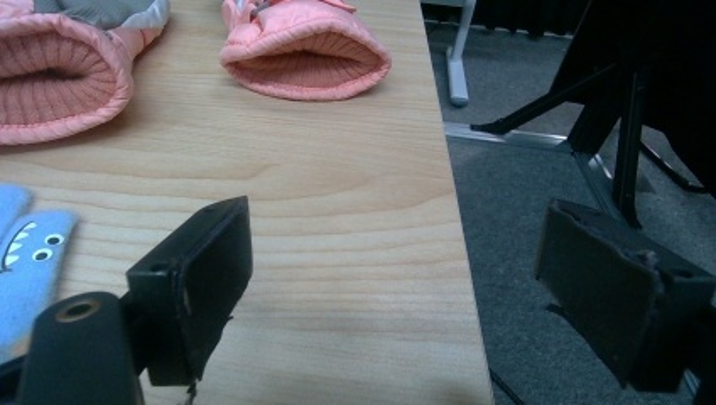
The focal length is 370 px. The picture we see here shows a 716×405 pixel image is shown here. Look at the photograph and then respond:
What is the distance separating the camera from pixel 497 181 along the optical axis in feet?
3.870

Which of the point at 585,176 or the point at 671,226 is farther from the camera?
the point at 585,176

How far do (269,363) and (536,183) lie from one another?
123.3cm

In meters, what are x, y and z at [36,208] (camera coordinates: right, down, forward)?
(-0.136, 0.003, 0.155)

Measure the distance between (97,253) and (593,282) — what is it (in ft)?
0.536

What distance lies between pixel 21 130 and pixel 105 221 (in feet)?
0.222

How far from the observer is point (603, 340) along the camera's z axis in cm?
7.2

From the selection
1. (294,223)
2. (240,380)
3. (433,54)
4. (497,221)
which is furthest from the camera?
(433,54)

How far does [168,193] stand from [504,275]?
90.3 centimetres

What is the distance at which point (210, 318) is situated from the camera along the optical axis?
0.243 ft

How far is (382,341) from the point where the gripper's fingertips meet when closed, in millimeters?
42

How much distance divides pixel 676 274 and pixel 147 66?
0.291 metres

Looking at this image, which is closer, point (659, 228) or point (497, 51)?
point (659, 228)

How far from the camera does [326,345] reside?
12.2 centimetres

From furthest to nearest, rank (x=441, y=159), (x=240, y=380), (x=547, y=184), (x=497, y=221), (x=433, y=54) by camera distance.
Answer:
1. (x=433, y=54)
2. (x=547, y=184)
3. (x=497, y=221)
4. (x=441, y=159)
5. (x=240, y=380)

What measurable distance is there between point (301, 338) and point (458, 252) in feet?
0.239

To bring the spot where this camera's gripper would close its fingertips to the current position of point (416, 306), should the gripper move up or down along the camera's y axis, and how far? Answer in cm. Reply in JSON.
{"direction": "down", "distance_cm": 3.2}

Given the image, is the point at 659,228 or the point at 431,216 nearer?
the point at 431,216

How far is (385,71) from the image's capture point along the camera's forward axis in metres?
0.231

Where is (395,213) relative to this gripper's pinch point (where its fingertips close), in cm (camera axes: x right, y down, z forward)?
(0.9, -0.1, 5.5)

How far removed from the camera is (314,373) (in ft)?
0.378

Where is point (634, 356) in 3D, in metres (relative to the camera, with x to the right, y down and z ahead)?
(0.049, 0.028, 0.065)

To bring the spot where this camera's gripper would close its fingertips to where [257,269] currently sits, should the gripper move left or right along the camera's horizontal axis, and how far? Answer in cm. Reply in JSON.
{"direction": "left", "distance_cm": 4.7}

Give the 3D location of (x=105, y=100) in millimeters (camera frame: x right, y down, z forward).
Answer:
(-123, -50, 178)

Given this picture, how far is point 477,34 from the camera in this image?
205.1 cm

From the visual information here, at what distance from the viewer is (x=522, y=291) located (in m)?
0.894

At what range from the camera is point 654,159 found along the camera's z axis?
130.7 centimetres
